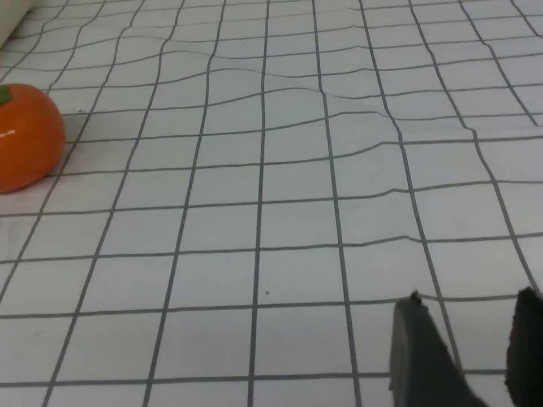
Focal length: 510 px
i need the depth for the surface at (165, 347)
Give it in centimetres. 25.4 centimetres.
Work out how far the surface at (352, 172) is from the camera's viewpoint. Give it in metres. It's roughly 0.336 metres from the lens.
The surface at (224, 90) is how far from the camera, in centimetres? Looks like 42.5 centimetres.
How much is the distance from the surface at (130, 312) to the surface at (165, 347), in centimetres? Straight line: 3.1 centimetres.
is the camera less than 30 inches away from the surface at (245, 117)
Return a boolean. true
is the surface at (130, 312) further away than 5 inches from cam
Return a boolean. true
